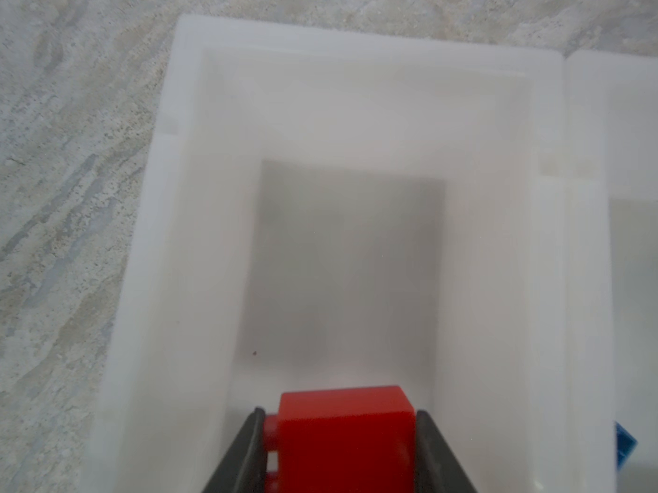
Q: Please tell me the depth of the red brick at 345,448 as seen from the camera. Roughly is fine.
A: Estimated at 8 cm.
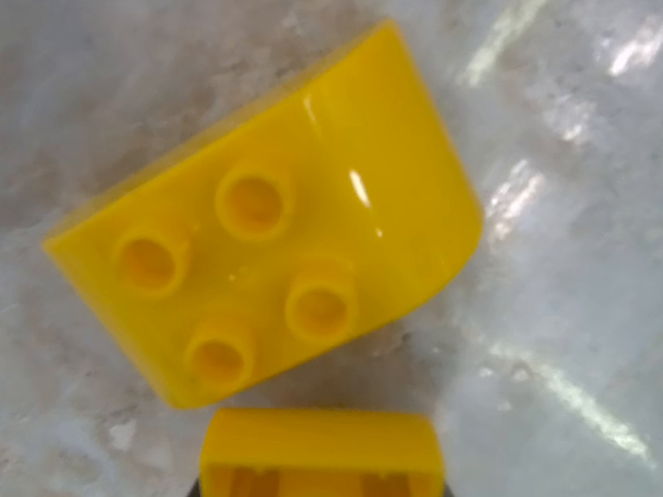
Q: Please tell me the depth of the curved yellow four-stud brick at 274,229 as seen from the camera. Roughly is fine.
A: Estimated at 6 cm.
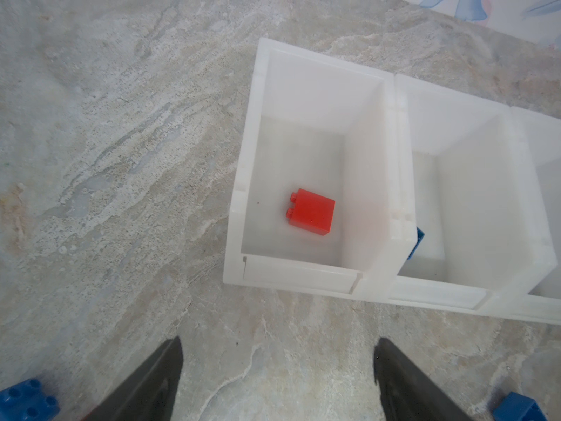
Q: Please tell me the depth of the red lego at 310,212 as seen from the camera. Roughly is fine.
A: Estimated at 23 cm.
